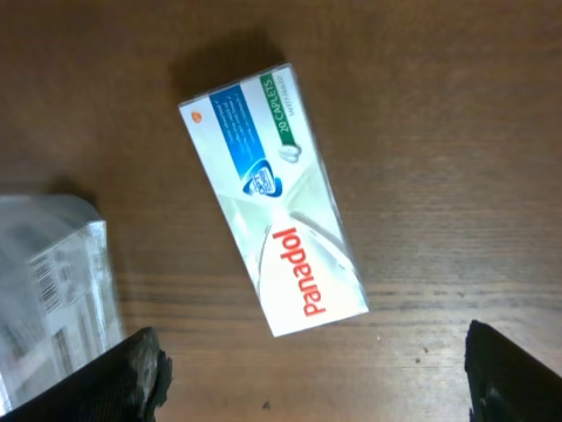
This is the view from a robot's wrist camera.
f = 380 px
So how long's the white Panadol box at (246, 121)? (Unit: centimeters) About 12.0 centimeters.
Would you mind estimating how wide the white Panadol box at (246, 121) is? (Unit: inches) About 2.0 inches across.
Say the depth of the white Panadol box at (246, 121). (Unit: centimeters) That's 16.3 centimeters.
